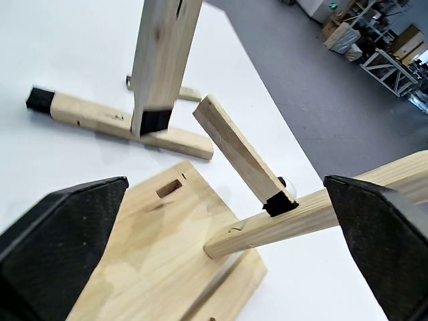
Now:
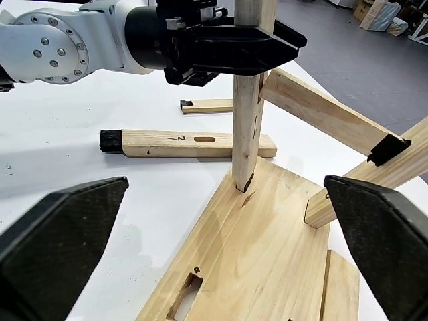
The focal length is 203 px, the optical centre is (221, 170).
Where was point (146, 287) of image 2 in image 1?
hidden
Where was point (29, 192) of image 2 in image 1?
out of view
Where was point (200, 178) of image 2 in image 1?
[132, 158]
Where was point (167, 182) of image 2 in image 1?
[96, 157]
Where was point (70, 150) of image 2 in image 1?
out of view
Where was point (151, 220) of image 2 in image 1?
hidden
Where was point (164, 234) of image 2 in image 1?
hidden
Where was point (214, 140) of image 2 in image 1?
hidden
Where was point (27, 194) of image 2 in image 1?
out of view
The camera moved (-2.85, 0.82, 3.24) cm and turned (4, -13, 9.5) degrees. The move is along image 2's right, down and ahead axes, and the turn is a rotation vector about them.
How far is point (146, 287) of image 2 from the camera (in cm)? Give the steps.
Same point in image 1: hidden, so can't triangulate
Depth by eye ≈ 19.0 cm
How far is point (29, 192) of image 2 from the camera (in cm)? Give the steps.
Same point in image 1: out of view, so can't triangulate
Depth by eye ≈ 22.5 cm
